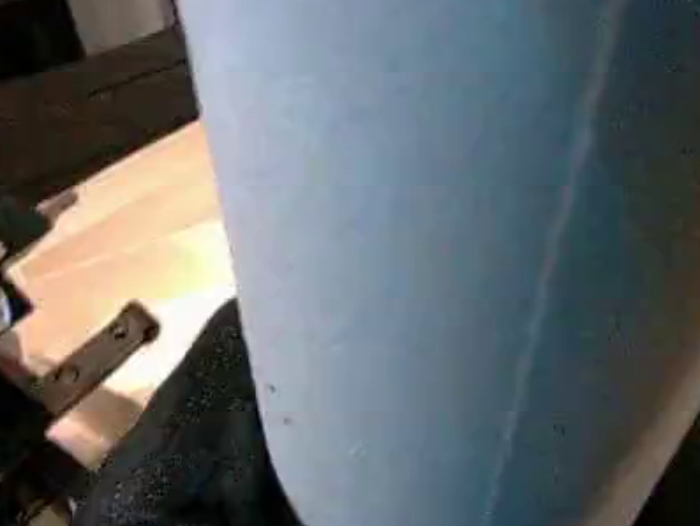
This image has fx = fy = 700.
(1) depth from camera for the surface at <226, 362>
Give it in m. Leave out the unit.
Solution: 0.085
(2) Please estimate how far the surface at <177, 219> lies from the surface at <226, 362>. Give it in m. Leave out the unit.
Solution: 0.340
(3) Say the depth of the surface at <194, 232>. Give it in m. Leave out the unit.
Solution: 0.402
(4) Using depth, how far is the surface at <186, 465> from the surface at <194, 232>, in m? Leave out the unit.
Solution: 0.341
(5) What's the range from the camera to the surface at <186, 465>, in m? Leave out the unit.
Solution: 0.071
(6) Distance of the surface at <101, 253> from camera < 0.2 m?
Solution: nope
